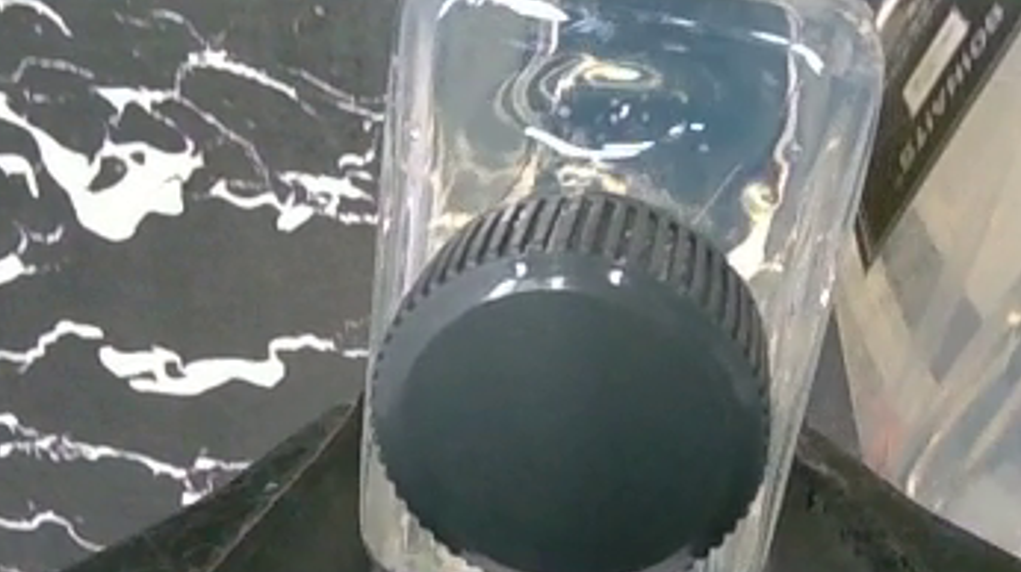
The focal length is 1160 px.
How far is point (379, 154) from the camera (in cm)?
28.3
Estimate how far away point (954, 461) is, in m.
0.12
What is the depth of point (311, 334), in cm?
30.6
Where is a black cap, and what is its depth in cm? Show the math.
Location: (579, 381)
Endpoints: (373, 387), (768, 387)
Size in the image = 768 - 373 = 395 px
Real size ≈ 3.4 cm
Distance from the camera = focal length × real size / size in the image = 1160 × 3.4 / 395 = 10.0 cm
